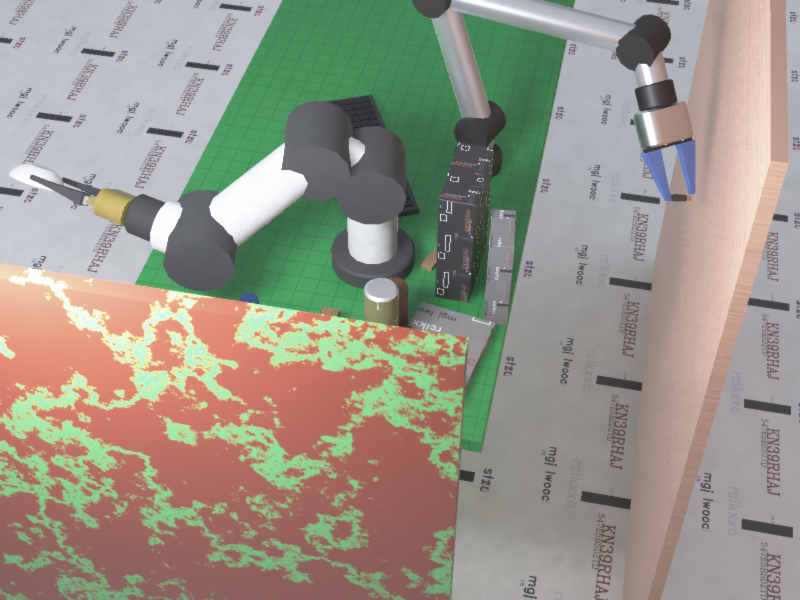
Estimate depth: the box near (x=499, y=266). Roughly 6.3 feet.
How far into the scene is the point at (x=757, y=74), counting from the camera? The point at (x=757, y=74) sits about 5.3 feet away.
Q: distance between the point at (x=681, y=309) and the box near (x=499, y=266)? Roughly 1.6 feet.
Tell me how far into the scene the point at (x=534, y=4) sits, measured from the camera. I'd say 6.8 feet.
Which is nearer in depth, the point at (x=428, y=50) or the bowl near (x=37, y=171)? Closer: the bowl near (x=37, y=171)
